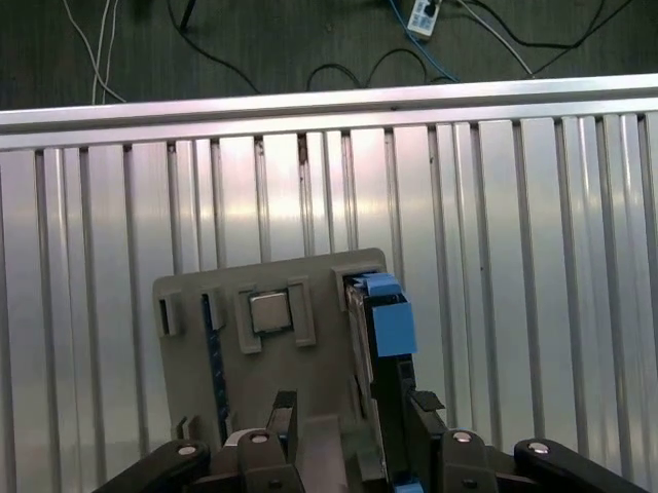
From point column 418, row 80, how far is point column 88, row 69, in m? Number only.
1.00

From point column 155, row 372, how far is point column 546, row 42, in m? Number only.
1.42

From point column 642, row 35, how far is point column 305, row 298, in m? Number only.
1.52

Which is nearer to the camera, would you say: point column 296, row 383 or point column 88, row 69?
point column 296, row 383

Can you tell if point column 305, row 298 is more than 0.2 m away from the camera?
yes

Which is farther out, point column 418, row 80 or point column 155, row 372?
point column 418, row 80

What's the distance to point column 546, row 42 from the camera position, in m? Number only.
1.24

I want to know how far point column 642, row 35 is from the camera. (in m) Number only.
1.25

